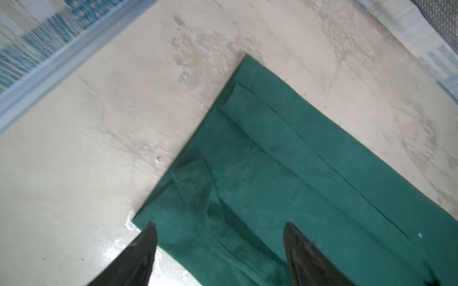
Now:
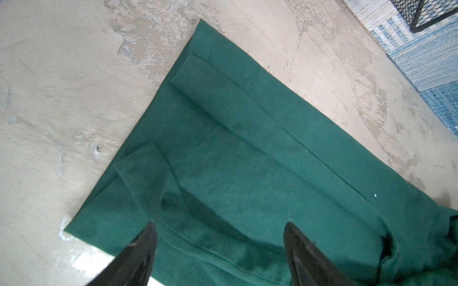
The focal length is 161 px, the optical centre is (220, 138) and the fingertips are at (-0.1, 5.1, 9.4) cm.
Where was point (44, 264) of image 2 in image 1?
[113, 246]
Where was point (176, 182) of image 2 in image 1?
[217, 194]
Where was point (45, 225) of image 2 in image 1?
[116, 215]
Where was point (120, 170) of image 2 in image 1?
[176, 179]
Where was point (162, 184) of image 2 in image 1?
[209, 195]
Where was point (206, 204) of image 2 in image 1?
[240, 217]
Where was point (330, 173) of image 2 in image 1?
[367, 204]
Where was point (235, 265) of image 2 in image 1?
[265, 279]
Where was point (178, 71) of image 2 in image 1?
[226, 98]
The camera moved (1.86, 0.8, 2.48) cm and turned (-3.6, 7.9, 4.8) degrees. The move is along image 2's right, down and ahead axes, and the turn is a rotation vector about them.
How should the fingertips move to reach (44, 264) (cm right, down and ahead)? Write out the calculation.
Same point in image 1: (113, 246)
Lens distortion: small
With the camera's turn undone = (113, 246) rotated by (3.6, -7.9, -4.8) degrees = (93, 252)
Parallax in x = 93 - 44 = 49 px
Pixels from centre = 93 - 220 = -127 px
Depth = (focal length * move right - pixels from centre * move ahead) / parallax = (161 * 1.86 - (-127) * 2.48) / 49 = (299.46 - (-314.96)) / 49 = 614.42 / 49 = 12.5 cm
Right of the camera: about -13.7 cm
Down from the camera: about 9.3 cm
Offset = (right, down, depth) - fingertips = (-13.7, 9.3, 12.5) - (-0.1, 5.1, 9.4) = (-13.6, 4.2, 3.1) cm
Between the fingers? no
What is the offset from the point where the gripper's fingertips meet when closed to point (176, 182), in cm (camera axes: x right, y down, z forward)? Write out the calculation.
Same point in image 1: (217, 194)
Lens distortion: small
With the camera's turn undone = (217, 194) rotated by (3.6, -7.9, -4.8) degrees = (199, 184)
Parallax in x = 199 - 176 = 23 px
Pixels from centre = 199 - 220 = -21 px
Depth = (focal length * move right - pixels from centre * move ahead) / parallax = (161 * 1.86 - (-21) * 2.48) / 23 = (299.46 - (-52.08)) / 23 = 351.54 / 23 = 15.3 cm
Right of the camera: about -4.2 cm
Down from the camera: about 4.0 cm
Offset = (right, down, depth) - fingertips = (-4.2, 4.0, 15.3) - (-0.1, 5.1, 9.4) = (-4.1, -1.1, 5.9) cm
Between the fingers? no
